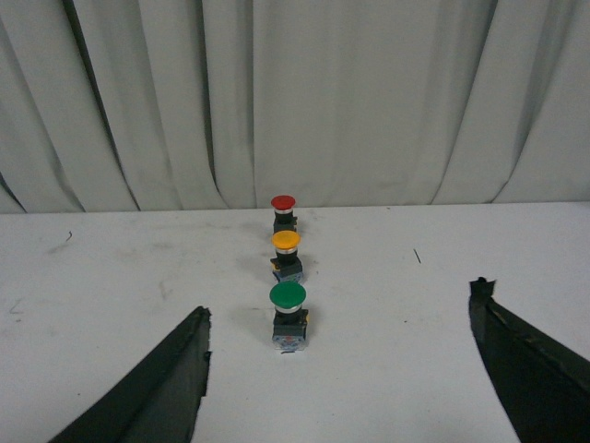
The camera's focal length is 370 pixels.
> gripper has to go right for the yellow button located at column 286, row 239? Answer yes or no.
no
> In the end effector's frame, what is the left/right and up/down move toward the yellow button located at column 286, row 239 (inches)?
Move 0.8 in to the left and 7.2 in down.
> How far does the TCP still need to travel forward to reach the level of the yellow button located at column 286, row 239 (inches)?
Something like 12.8 in.
